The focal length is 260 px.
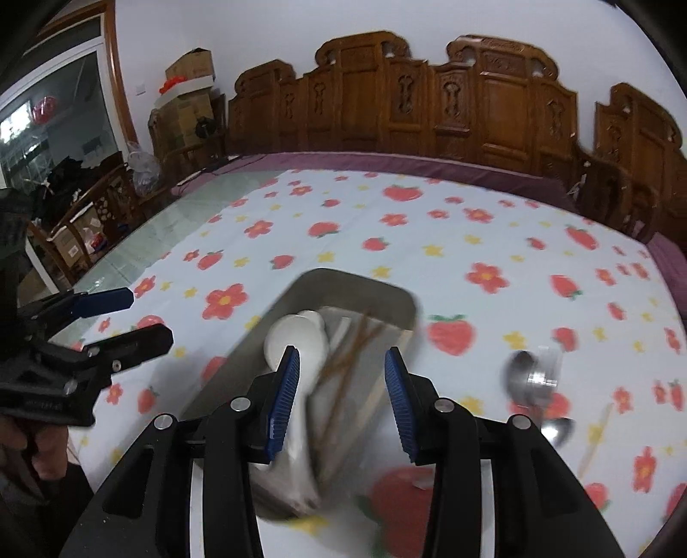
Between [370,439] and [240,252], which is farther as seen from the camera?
[240,252]

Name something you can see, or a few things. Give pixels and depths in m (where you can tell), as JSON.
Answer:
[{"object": "pale chopstick", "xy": [594, 441]}, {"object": "fork", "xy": [547, 377], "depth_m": 0.177}, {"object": "grey metal tray", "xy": [343, 277], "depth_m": 0.256}]

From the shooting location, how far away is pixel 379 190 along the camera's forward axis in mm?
524

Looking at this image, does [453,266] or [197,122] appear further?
[197,122]

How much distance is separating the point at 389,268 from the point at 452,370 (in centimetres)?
15.8

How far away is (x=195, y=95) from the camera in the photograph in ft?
4.227

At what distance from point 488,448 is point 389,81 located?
1.385m

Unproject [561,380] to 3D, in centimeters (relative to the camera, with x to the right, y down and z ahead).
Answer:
(21.6, 8.9, 18.2)

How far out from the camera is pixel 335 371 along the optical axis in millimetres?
235

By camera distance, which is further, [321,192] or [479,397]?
[321,192]

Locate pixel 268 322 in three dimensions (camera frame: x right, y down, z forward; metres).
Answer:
(-0.067, 0.030, 0.233)

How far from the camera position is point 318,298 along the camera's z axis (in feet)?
0.926

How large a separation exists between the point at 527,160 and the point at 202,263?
3.991 feet

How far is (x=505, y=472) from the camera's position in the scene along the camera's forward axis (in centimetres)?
5.1

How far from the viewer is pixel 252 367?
0.225 m

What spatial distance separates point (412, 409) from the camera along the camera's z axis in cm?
7.9

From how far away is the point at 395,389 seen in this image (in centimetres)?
9.9

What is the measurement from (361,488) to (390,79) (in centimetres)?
141.3
